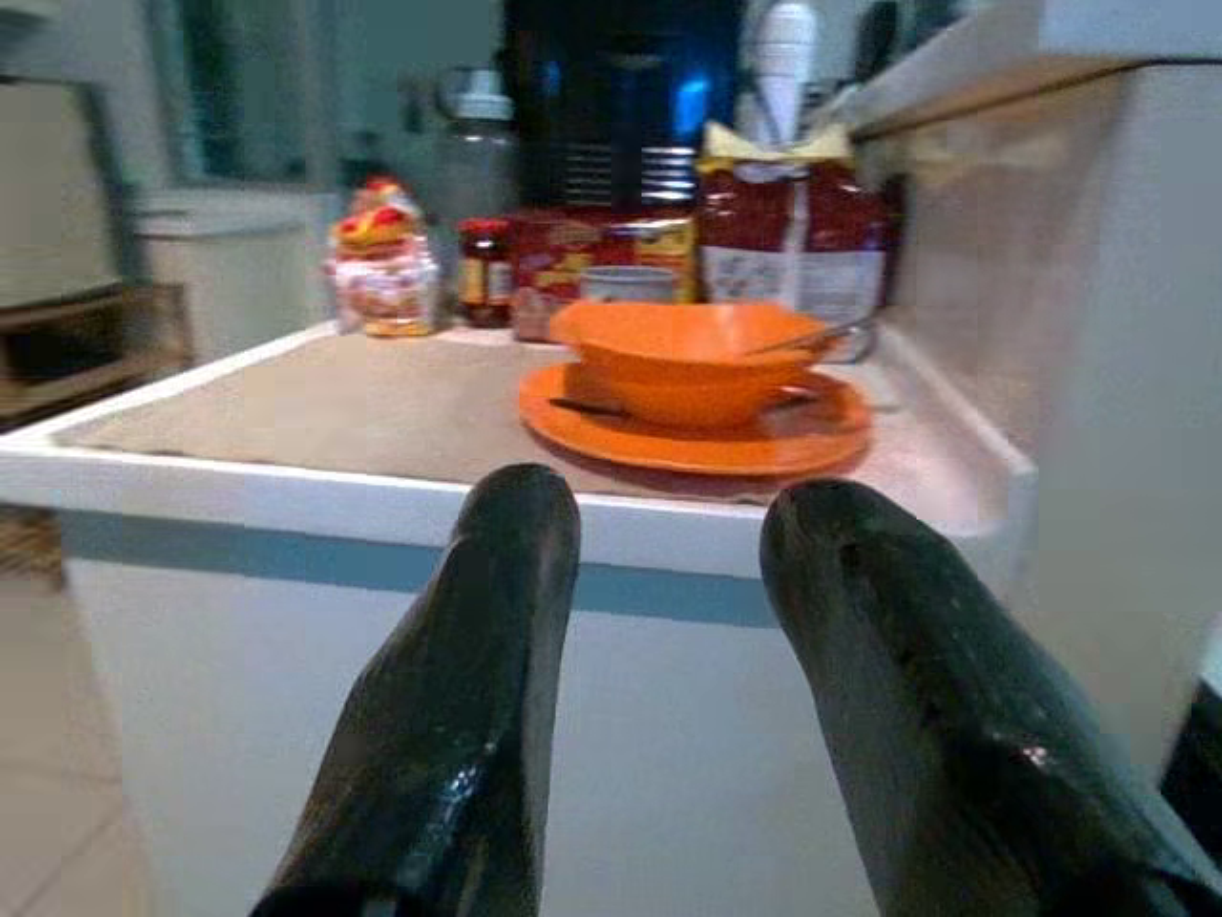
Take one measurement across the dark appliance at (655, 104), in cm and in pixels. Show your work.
Real size: about 23.9 cm
Edge pixels: (516, 104), (734, 104)
Apparent size = 734 - 516 = 218 px
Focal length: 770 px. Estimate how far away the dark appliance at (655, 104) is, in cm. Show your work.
Depth = focal length * real size / apparent size = 770 * 23.9 / 218 = 84.4 cm
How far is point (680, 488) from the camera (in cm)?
39.3
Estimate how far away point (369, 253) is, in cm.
71.8
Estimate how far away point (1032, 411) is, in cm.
35.7
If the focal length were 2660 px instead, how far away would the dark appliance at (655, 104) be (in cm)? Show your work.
Depth = focal length * real size / apparent size = 2660 * 23.9 / 218 = 291.6 cm
